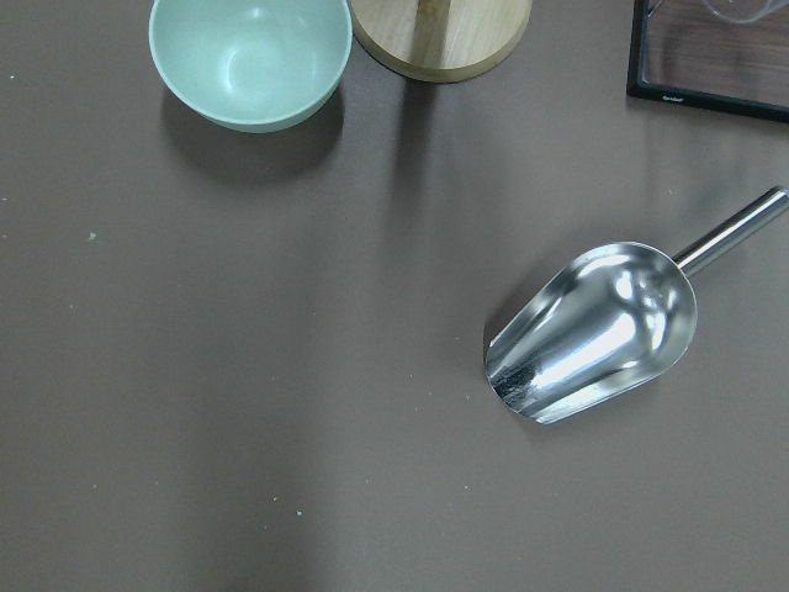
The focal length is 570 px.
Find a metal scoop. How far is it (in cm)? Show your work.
Location: (609, 323)
Edges: (617, 244), (676, 360)
Apparent size = sqrt((676 - 617)^2 + (360 - 244)^2) = 130 px
Physical size ≈ 8.9 cm
Distance = focal length * physical size / apparent size = 570 * 8.9 / 130 = 39.0 cm
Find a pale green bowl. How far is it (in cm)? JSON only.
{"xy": [255, 64], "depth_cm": 42.4}
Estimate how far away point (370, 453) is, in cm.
40.4
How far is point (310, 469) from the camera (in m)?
0.40
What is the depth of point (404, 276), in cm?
42.2
